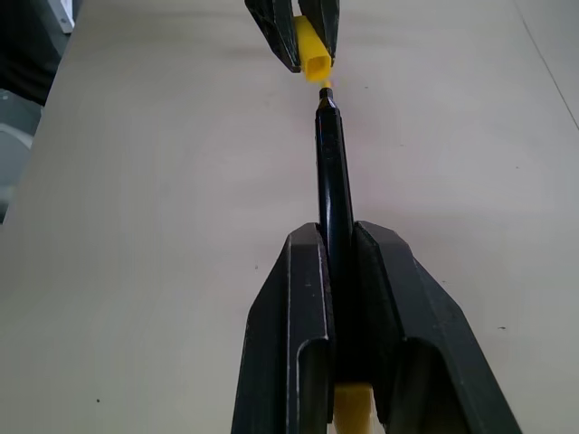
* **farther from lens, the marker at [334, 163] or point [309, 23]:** point [309, 23]
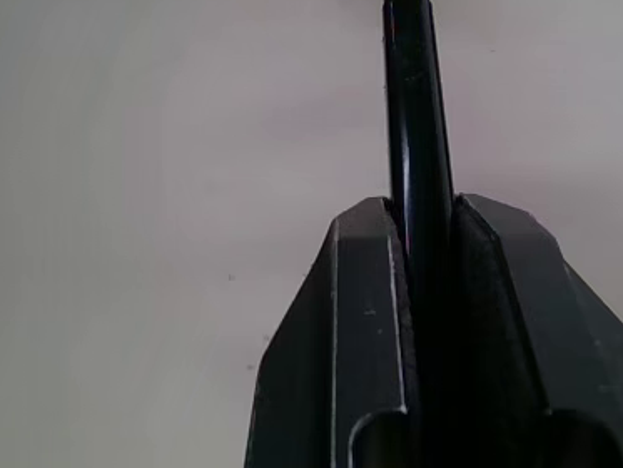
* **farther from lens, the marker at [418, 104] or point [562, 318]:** marker at [418, 104]
